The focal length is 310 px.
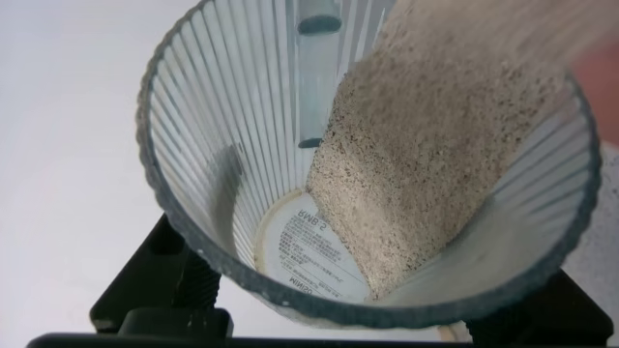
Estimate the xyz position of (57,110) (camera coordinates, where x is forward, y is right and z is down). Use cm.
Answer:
(36.4, -29.0, -7.3)

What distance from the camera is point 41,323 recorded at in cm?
42.0

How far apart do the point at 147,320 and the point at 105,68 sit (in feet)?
1.264

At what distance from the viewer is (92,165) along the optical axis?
1.245ft

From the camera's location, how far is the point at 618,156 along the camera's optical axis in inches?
7.10

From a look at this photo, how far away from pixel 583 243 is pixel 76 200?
525 mm

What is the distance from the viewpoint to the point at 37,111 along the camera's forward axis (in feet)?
1.193

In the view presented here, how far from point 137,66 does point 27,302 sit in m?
0.349

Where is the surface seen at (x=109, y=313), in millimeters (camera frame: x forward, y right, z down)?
(65, -41, 30)

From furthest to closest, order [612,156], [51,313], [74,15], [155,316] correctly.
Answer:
[51,313] → [74,15] → [612,156] → [155,316]

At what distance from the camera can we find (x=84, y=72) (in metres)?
0.357

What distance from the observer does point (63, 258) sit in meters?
0.403

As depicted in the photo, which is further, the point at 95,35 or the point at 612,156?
the point at 95,35

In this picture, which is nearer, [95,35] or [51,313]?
[95,35]

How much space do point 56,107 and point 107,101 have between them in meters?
0.061

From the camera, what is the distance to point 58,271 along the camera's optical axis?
1.333 ft

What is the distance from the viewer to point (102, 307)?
0.217 feet
